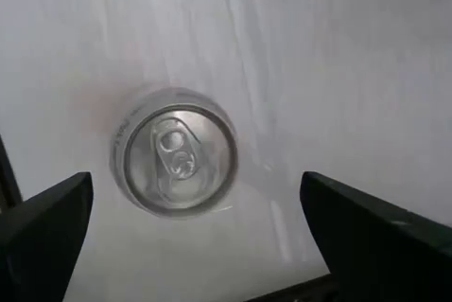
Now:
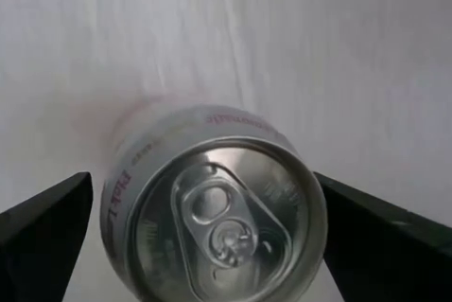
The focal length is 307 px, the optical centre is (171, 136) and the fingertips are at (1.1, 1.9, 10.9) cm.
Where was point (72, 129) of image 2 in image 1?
[92, 110]
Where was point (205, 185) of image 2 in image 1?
[171, 130]
